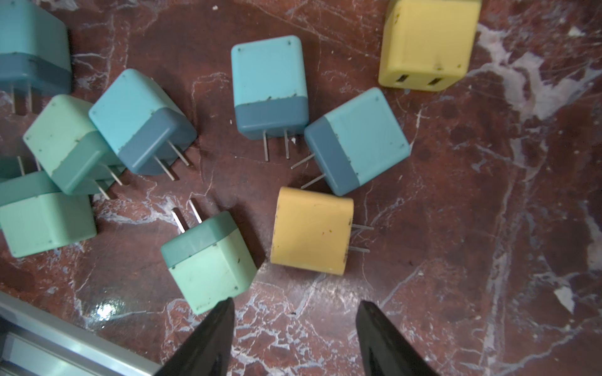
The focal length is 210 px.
need width of the pale yellow plug @ <314, 217>
Measure in centimeters.
4.2

How far into the scene is the blue box @ <136, 116>, counting from the camera, in centimeters?
12.2

